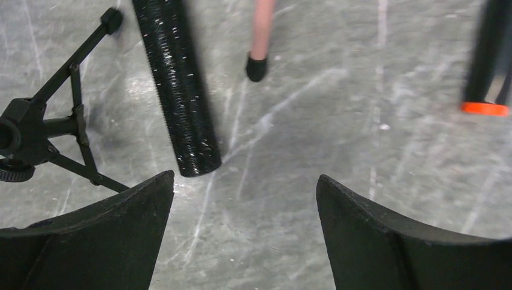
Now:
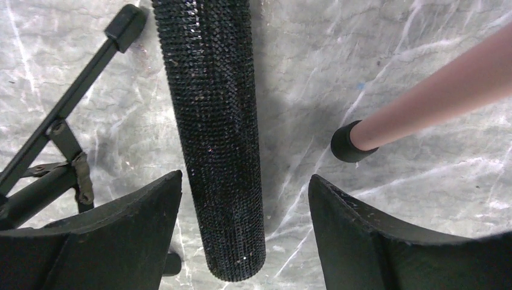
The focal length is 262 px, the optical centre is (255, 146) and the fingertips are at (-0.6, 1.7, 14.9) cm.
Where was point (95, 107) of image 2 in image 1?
[88, 81]
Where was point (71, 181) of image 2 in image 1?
[74, 126]
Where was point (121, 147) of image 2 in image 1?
[107, 108]
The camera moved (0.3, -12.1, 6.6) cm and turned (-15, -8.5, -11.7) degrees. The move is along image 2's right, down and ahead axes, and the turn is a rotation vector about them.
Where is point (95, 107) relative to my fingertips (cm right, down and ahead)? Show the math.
Same point in image 1: (88, 81)
Lens distortion: small
With the camera's turn undone = (88, 81) rotated by (15, 8.5, 11.7) degrees = (146, -21)
Parallax in y = -21 − 107 = -128 px
Pixels from centre = -21 − 146 = -167 px
Depth = (focal length × move down − pixels from centre × move ahead) ÷ parallax = (262 × (-12.1) − (-167) × 6.6) ÷ (-128) = (-3170.2 − (-1102.2)) ÷ (-128) = -2068 ÷ (-128) = 16.2 cm
Right of the camera = (x − centre x) × depth ÷ focal length = (95 − 255) × 16.2 ÷ 262 = -9.9 cm
Down from the camera = (y − centre y) × depth ÷ focal length = (107 − 146) × 16.2 ÷ 262 = -2.4 cm
Offset = (right, down, depth) − fingertips = (-9.9, -2.4, 16.2) − (-0.6, 1.7, 14.9) = (-9.3, -4.1, 1.3) cm
If I closed now, would that point be between the fingertips? no
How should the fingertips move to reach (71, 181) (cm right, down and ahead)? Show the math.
Same point in image 1: (74, 126)
Lens distortion: small
With the camera's turn undone = (74, 126) rotated by (15, 8.5, 11.7) degrees = (130, 26)
Parallax in y = 26 − 181 = -155 px
Pixels from centre = 26 − 146 = -120 px
Depth = (focal length × move down − pixels from centre × move ahead) ÷ parallax = (262 × (-12.1) − (-120) × 6.6) ÷ (-155) = (-3170.2 − (-792)) ÷ (-155) = -2378.2 ÷ (-155) = 15.3 cm
Right of the camera ≈ -10.9 cm
Down from the camera ≈ 2.1 cm
Offset = (right, down, depth) − fingertips = (-10.9, 2.1, 15.3) − (-0.6, 1.7, 14.9) = (-10.3, 0.4, 0.4) cm
If I closed now, would that point be between the fingertips? no
